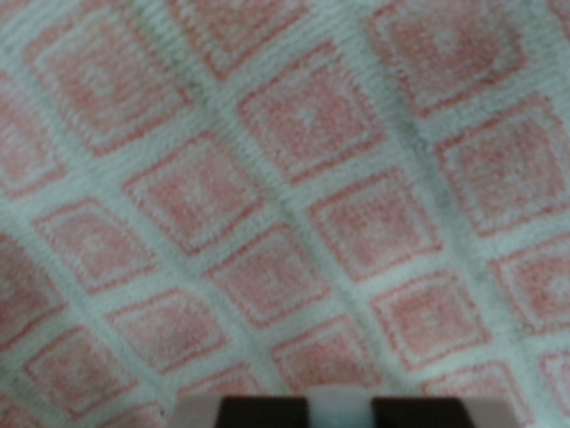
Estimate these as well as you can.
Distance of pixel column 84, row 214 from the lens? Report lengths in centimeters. 9.2 centimeters
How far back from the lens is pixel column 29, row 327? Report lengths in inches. 4.1 inches
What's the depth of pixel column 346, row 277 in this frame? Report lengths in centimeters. 9.8 centimeters
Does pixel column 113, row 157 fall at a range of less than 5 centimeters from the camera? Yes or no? no
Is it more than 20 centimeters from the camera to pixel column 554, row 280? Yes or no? no
